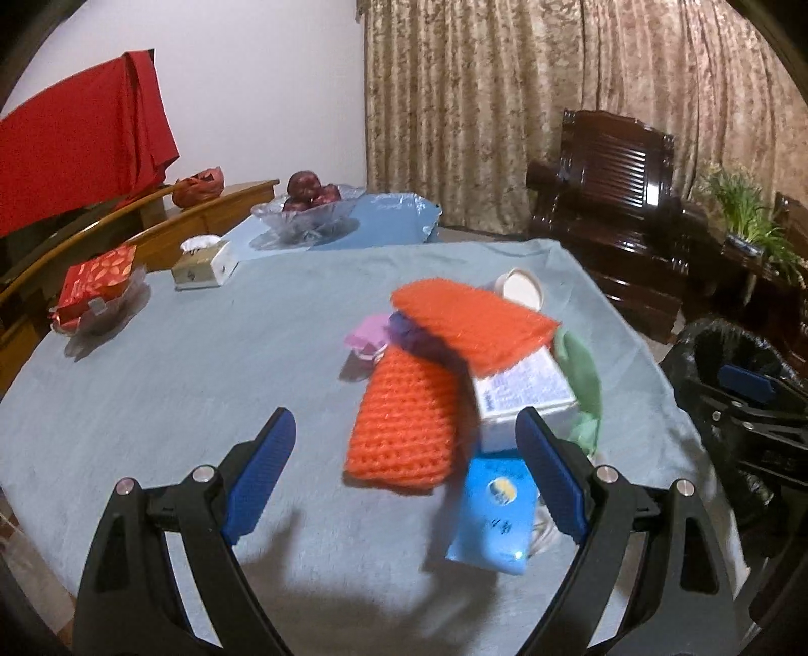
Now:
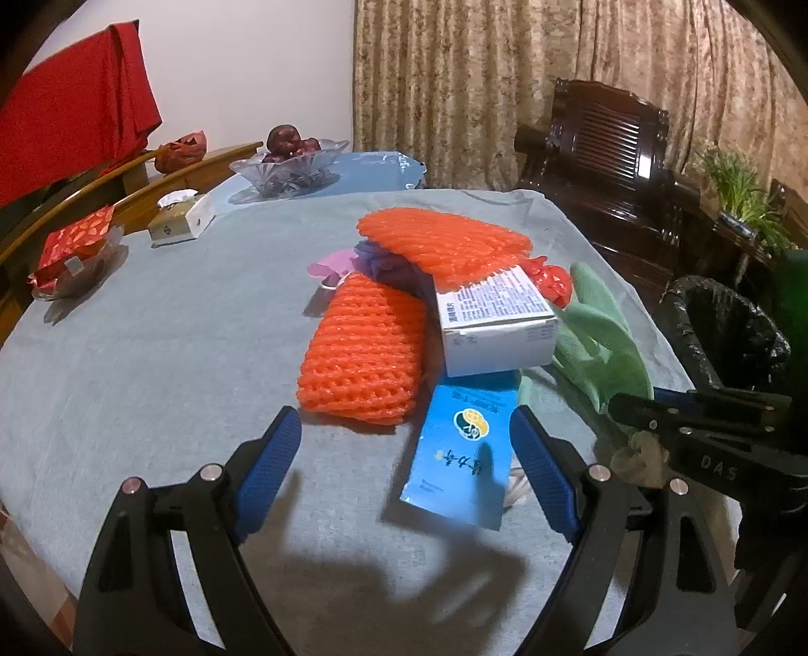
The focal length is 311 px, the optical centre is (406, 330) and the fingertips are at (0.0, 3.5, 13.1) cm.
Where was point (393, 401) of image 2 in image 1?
[434, 471]
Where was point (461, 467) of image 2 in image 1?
[493, 528]
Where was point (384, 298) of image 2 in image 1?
[420, 373]
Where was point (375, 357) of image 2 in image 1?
[417, 432]
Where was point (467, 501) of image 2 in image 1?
[498, 554]
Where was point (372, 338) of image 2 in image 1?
[413, 413]
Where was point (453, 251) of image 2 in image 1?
[488, 340]
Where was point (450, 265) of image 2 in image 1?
[486, 355]
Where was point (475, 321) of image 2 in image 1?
[509, 410]
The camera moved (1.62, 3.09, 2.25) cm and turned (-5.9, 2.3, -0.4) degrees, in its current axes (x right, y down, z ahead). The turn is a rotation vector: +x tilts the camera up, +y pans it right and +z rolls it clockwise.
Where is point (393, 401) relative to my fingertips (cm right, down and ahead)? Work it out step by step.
In image 1: (434, 471)
Lens distortion: too large to triangulate
Estimated depth: about 16.8 cm
Right of the camera = (x - centre x) * depth / focal length = (393 - 406) * 16.8 / 311 = -0.7 cm
Down from the camera = (y - centre y) * depth / focal length = (401 - 330) * 16.8 / 311 = 3.8 cm
From the fingertips = (right, down, depth) - fingertips = (-0.7, 3.8, 16.8) - (0.0, 3.5, 13.1) = (-0.7, 0.3, 3.7) cm
Between the fingers? no
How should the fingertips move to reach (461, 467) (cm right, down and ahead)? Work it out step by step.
In image 1: (493, 528)
Lens distortion: too large to triangulate
Estimated depth: about 12.6 cm
Right of the camera: about 2.4 cm
Down from the camera: about 6.0 cm
From the fingertips = (right, down, depth) - fingertips = (2.4, 6.0, 12.6) - (0.0, 3.5, 13.1) = (2.4, 2.5, -0.5) cm
Between the fingers? no
